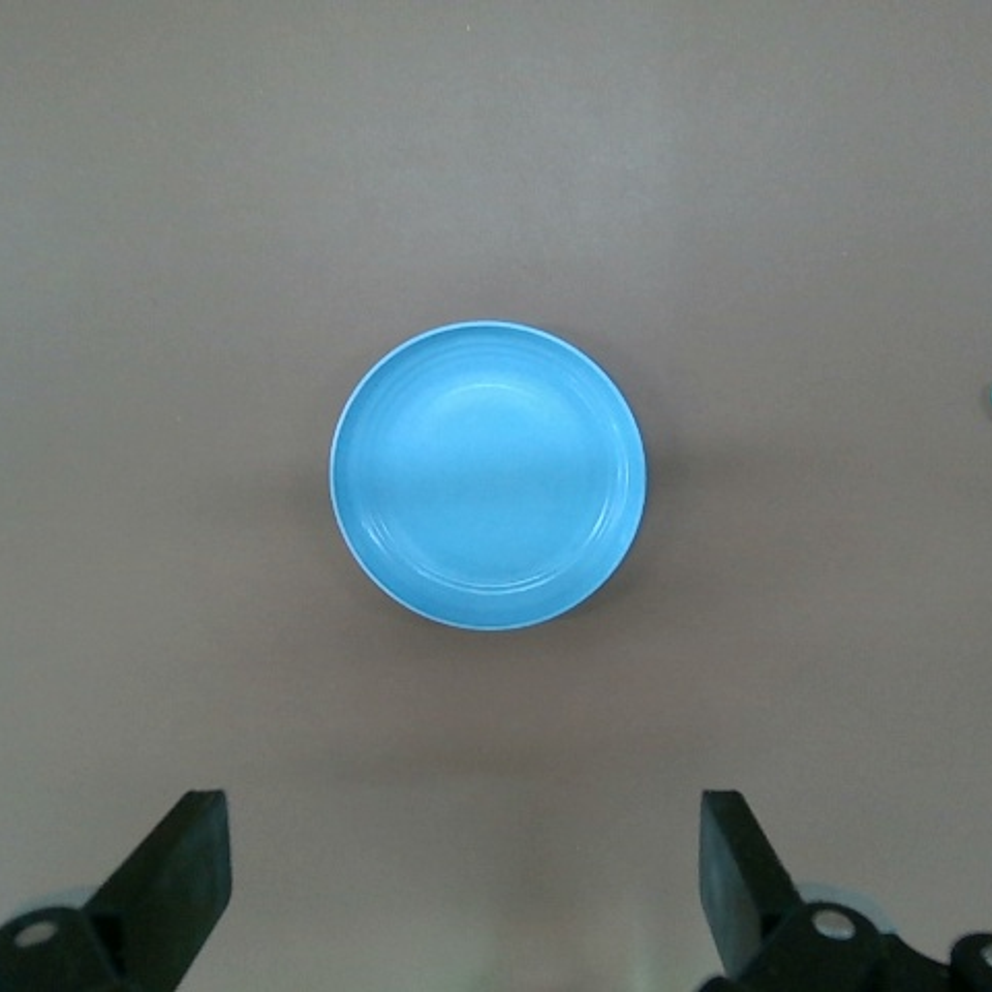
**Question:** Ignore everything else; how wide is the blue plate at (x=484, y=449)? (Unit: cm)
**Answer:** 19.4

